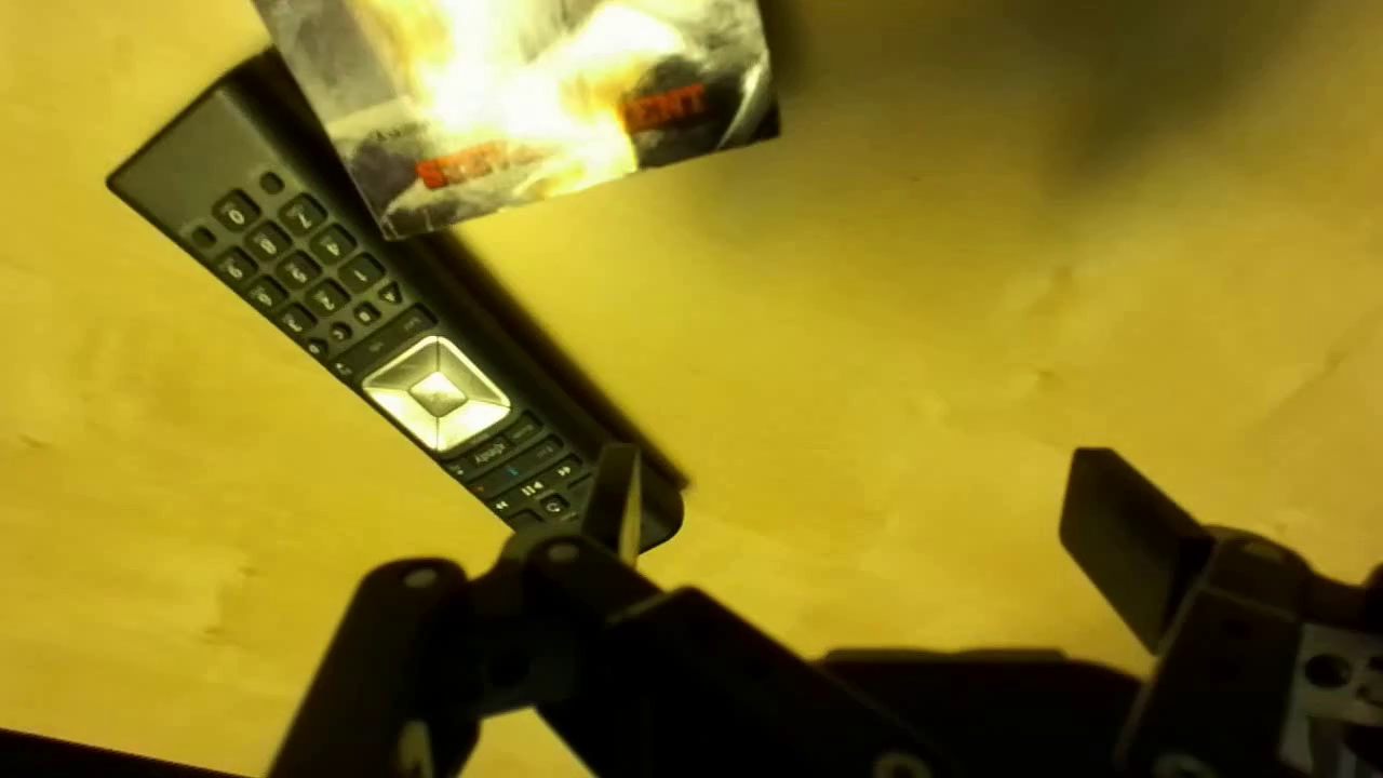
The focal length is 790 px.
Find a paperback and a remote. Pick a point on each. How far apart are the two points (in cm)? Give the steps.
Paperback: pixel (529, 120), depth: about 18.3 cm
Remote: pixel (404, 324), depth: about 21.6 cm
Difference across the image: about 6.0 cm
Depth difference = 21.6 - 18.3 = 3.3 cm
Total distance = sqrt(difference across the image^2 + depth difference^2) = sqrt(6.0^2 + 3.3^2) = 6.8 cm
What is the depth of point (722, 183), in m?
0.225
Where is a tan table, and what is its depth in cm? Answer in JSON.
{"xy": [952, 324], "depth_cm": 25.7}
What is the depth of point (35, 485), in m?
0.279
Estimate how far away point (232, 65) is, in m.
0.200
